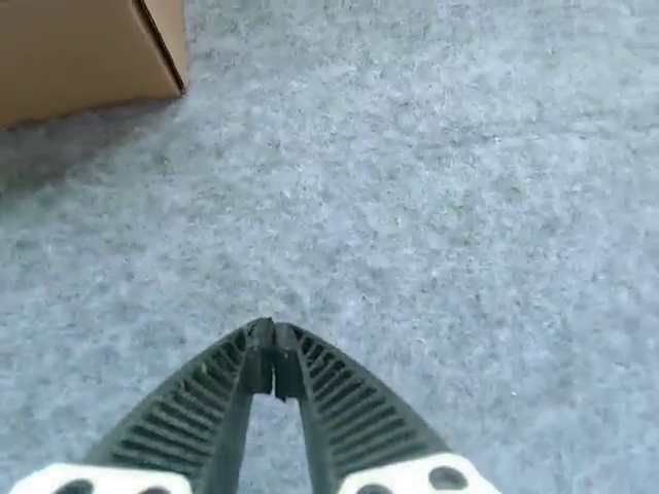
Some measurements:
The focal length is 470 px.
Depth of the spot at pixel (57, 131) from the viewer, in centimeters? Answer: 19.9
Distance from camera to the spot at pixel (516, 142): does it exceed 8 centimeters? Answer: yes
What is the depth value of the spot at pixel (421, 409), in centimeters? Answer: 14.9
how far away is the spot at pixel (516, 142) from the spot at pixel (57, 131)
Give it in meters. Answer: 0.189
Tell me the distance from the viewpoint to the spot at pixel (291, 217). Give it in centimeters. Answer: 17.6
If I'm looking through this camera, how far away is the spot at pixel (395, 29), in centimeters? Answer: 20.8
